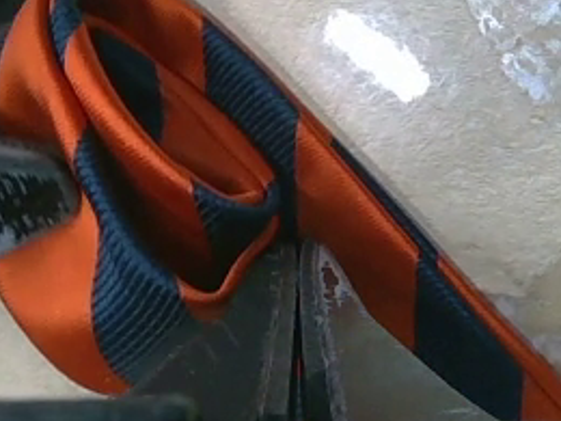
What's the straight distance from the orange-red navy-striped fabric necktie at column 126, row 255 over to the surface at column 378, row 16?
58 millimetres
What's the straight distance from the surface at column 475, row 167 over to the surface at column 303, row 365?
58 millimetres
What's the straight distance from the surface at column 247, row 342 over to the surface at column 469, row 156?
58 millimetres
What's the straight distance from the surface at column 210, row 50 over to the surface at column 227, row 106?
11 millimetres
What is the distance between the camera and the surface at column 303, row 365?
96 millimetres
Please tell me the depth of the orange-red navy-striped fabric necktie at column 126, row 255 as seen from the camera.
124 millimetres
